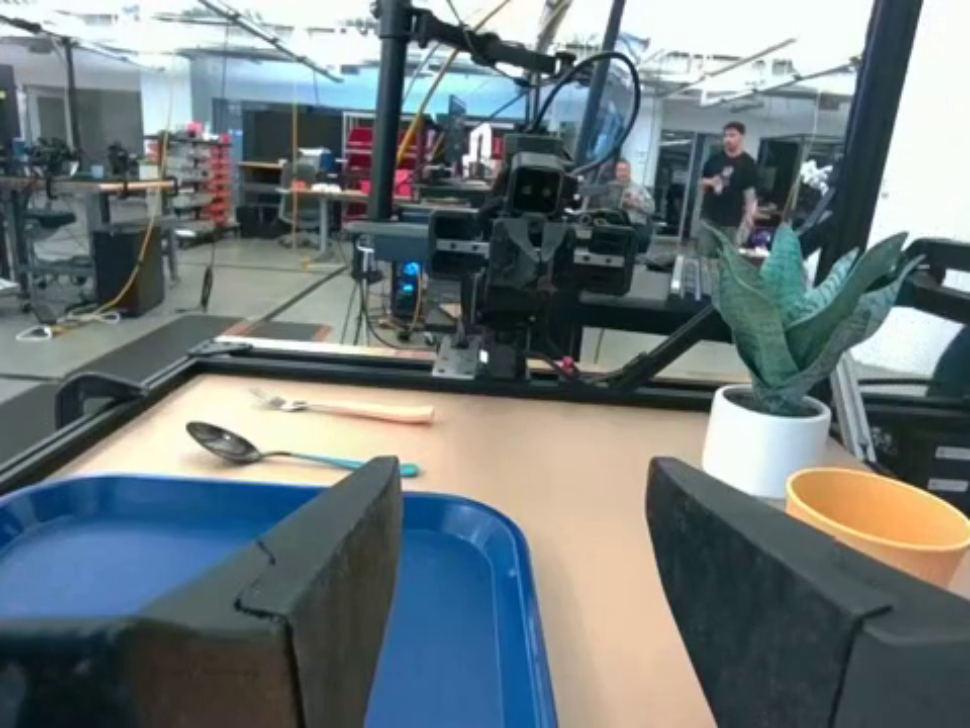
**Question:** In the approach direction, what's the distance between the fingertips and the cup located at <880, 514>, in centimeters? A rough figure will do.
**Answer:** about 22 centimeters

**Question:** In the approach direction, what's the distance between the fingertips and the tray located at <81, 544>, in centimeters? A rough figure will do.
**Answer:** about 28 centimeters

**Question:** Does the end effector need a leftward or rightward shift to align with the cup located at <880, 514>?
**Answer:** right

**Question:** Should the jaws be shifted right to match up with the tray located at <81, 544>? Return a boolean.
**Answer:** false

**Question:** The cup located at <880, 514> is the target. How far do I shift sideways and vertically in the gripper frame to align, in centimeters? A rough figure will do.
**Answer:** right 22 centimeters, then down 14 centimeters

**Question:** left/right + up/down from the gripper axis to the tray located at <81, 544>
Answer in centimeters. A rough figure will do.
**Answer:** left 28 centimeters, then down 21 centimeters

